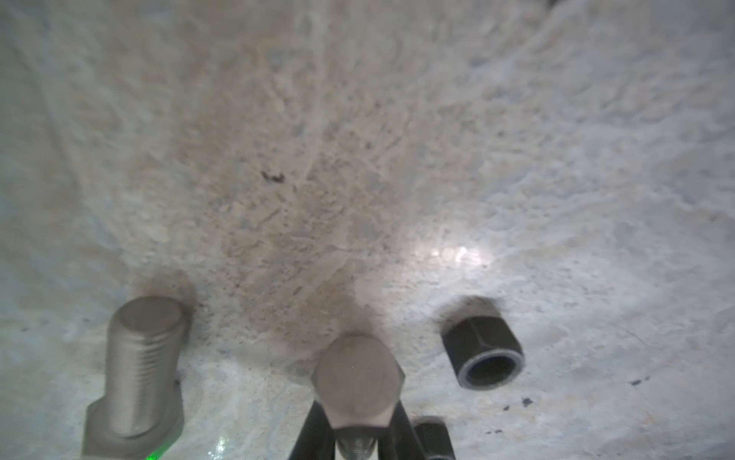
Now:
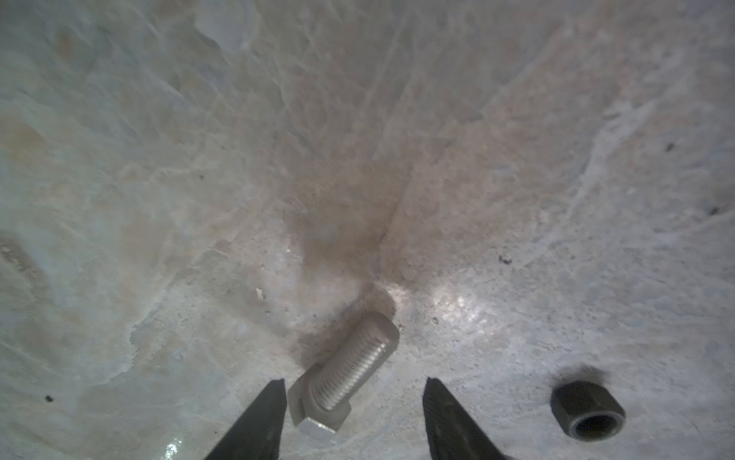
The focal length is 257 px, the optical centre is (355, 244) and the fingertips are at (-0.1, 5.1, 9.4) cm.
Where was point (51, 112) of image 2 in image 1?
out of view
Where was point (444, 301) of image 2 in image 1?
[232, 260]
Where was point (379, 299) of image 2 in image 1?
[146, 278]
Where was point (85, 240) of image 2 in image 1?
out of view
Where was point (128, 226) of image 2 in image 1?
out of view
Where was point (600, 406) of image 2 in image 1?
[484, 347]
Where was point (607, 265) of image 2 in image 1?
[426, 145]
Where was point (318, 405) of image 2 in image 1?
[111, 435]
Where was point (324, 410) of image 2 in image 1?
[121, 438]
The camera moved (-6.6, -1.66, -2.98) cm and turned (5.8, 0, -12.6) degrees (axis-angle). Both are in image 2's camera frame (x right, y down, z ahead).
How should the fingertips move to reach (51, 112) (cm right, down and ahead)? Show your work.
In image 1: out of view, so can't triangulate
Estimated depth ~ 7.7 cm
Right of the camera ~ -9.0 cm
Down from the camera ~ -3.7 cm
Offset = (right, down, depth) - fingertips = (-9.0, -3.7, 7.7) - (-0.1, 5.1, 9.4) = (-8.9, -8.8, -1.7) cm
Between the fingers? no
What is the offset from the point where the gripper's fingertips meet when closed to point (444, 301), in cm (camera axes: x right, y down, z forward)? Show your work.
In image 1: (232, 260)
Lens distortion: small
With the camera's turn undone = (232, 260) rotated by (-5.8, 0, 12.6) degrees = (228, 259)
Disparity in x = 228 - 444 = -216 px
Pixels from centre = 228 - 355 = -127 px
Depth = (focal length * move right - pixels from centre * move ahead) / disparity = (257 * (-6.6) - (-127) * (-2.98)) / (-216) = (-1696.2 - 378.46) / (-216) = -2074.66 / (-216) = 9.6 cm
Right of the camera = (x - centre x) * depth / focal length = (444 - 355) * 9.6 / 257 = 3.3 cm
Down from the camera = (y - centre y) * depth / focal length = (301 - 244) * 9.6 / 257 = 2.1 cm
Offset = (right, down, depth) - fingertips = (3.3, 2.1, 9.6) - (-0.1, 5.1, 9.4) = (3.4, -3.0, 0.2) cm
Between the fingers? no
